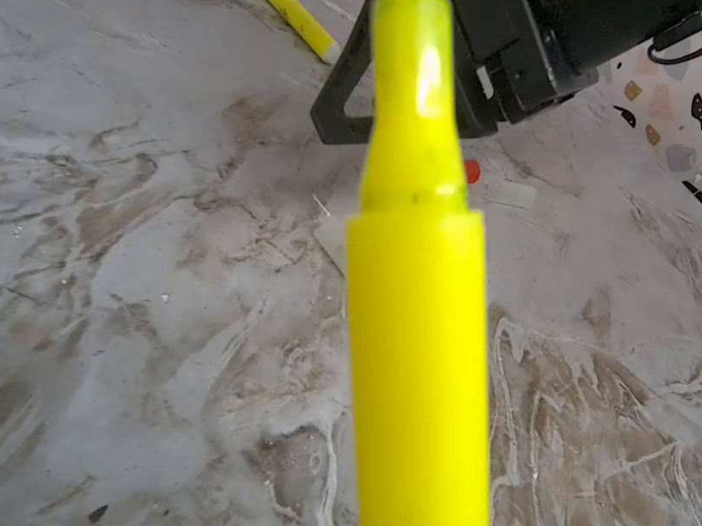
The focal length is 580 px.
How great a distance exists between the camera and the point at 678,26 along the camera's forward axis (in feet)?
0.633

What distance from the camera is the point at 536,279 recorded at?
0.379 metres

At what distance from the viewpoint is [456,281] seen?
5.6 centimetres

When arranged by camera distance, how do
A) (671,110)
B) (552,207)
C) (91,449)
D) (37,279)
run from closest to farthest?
(91,449)
(37,279)
(552,207)
(671,110)

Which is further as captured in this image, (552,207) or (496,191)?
(552,207)

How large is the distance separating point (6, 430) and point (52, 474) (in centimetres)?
2.1

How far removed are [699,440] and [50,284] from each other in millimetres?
363

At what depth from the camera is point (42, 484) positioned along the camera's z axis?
198 millimetres

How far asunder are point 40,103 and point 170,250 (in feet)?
0.314

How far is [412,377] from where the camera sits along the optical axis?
0.055m

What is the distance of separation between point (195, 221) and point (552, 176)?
1.043ft

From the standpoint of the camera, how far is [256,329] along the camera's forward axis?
268 mm

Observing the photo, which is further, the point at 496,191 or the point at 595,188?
the point at 595,188

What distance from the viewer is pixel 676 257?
0.492m

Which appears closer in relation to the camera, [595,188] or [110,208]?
[110,208]

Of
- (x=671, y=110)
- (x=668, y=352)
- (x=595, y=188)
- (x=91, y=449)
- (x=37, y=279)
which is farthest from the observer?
(x=671, y=110)

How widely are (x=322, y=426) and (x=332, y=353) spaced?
0.037 metres

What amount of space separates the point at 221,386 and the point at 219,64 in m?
0.221

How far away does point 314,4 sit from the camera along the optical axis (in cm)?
50.3

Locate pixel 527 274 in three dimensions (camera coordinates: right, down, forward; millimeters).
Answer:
(120, 8, 379)

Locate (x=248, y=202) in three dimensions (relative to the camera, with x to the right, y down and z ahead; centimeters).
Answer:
(-5.0, -2.8, 32.0)

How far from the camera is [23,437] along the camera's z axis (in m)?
0.205

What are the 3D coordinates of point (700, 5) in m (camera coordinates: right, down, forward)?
(0.118, -0.081, 0.186)
